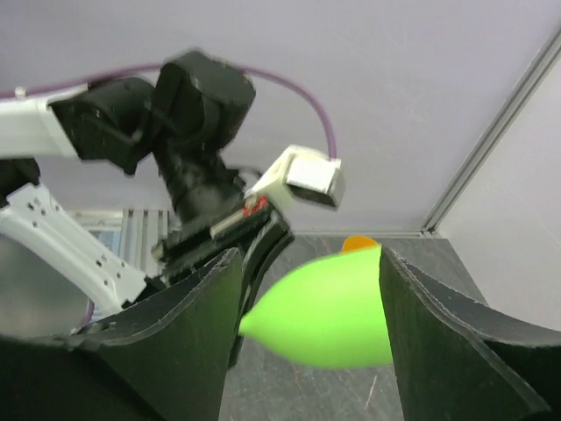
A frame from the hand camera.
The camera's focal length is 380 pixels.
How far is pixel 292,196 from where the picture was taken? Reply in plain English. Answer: Somewhere near 304mm.
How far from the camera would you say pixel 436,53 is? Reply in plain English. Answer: 709mm or so.
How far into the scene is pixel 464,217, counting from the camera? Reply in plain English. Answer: Looks like 979mm.
